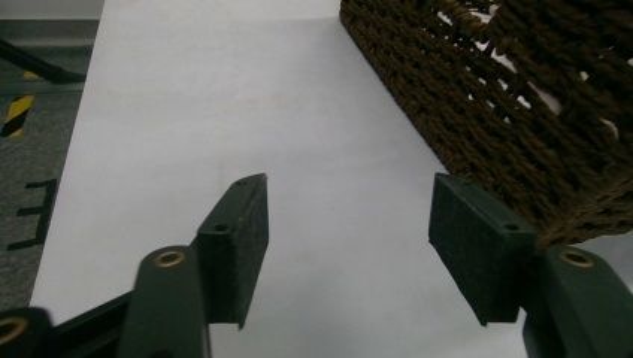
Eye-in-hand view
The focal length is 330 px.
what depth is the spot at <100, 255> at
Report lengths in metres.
0.136 m.
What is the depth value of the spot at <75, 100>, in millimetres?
1009 mm.
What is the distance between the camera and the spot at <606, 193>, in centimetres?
12.5 cm.
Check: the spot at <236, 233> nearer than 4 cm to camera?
Nope.
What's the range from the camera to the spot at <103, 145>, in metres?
0.174 m.
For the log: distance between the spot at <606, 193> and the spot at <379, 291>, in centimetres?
9.7 cm.
